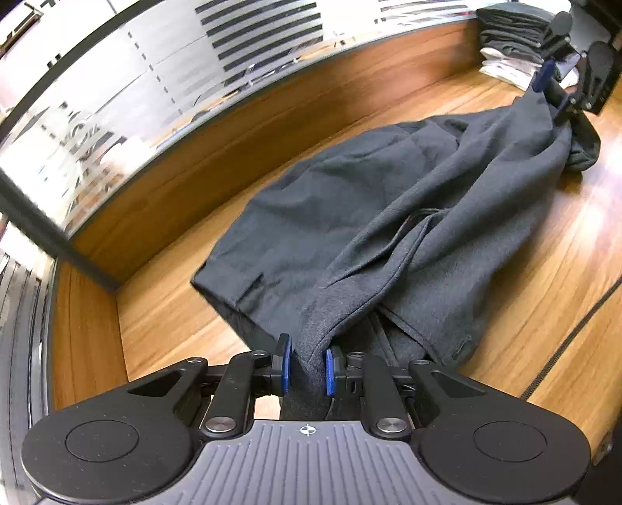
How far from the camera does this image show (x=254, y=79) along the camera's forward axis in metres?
0.38

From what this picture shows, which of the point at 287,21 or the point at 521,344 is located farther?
the point at 287,21

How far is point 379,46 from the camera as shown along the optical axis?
16.34 inches

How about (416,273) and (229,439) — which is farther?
(416,273)

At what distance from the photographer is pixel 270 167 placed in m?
0.48

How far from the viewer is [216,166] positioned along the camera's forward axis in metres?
0.44

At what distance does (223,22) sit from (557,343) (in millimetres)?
565

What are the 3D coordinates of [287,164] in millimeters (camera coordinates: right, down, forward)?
(-37, -180, 486)

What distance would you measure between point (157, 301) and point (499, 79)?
0.80 m

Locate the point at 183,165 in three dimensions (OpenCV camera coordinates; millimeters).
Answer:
(-192, -160, 409)

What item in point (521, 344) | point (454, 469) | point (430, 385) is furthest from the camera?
point (521, 344)

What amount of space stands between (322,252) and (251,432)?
10.24 inches

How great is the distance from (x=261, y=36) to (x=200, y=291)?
1.255 feet

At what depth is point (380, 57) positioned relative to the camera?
431 millimetres

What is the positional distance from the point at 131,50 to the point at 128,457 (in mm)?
456

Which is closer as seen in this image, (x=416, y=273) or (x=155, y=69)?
(x=416, y=273)

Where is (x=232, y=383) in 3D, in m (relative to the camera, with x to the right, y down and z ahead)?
(-0.023, 0.034, 0.083)

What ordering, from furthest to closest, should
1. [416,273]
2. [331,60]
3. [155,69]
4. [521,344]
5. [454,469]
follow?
[331,60], [155,69], [521,344], [416,273], [454,469]

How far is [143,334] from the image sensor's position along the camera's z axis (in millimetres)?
357

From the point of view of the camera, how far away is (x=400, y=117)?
17.87 inches

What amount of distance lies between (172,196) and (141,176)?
0.212 ft

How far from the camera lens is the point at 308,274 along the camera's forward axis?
0.31 meters

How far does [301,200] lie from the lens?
13.36 inches
